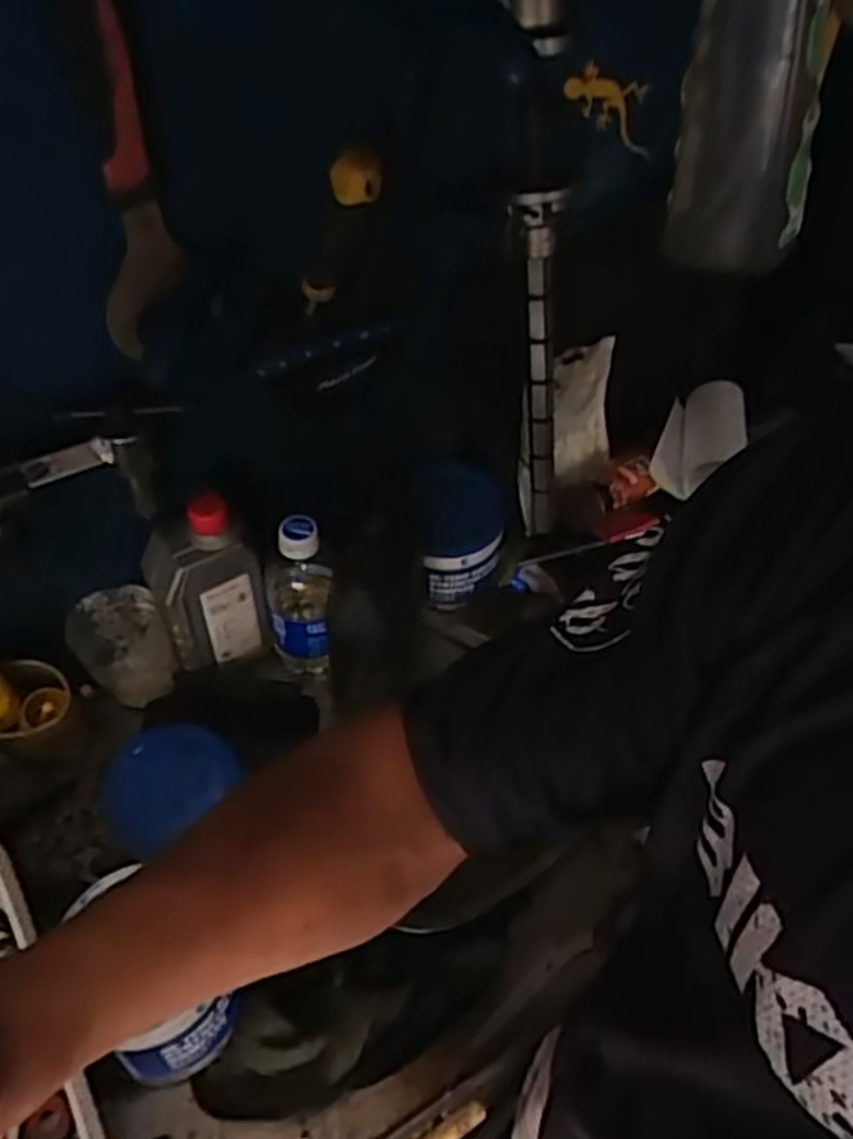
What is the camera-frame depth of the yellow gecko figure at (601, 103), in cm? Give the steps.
Opposite edges: (563, 94), (648, 149)
True size across the view ≈ 7.6 cm
Size in pixels = √((648 - 563)² + (149 - 94)²) = 101 px
Focal length ≈ 870 px
Distance from the camera = focal length × true size / size in pixels = 870 × 7.6 / 101 = 65.5 cm
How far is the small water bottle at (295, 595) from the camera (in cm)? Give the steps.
Opposite edges: (302, 514), (295, 670)
True size across the view ≈ 12.7 cm
Size in pixels = √((302 - 295)² + (670 - 514)²) = 156 px
Distance from the camera = focal length × true size / size in pixels = 870 × 12.7 / 156 = 70.8 cm
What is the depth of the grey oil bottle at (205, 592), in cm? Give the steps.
Opposite edges: (189, 501), (251, 658)
True size across the view ≈ 13.4 cm
Size in pixels = √((251 - 189)² + (658 - 501)²) = 169 px
Distance from the camera = focal length × true size / size in pixels = 870 × 13.4 / 169 = 69.0 cm
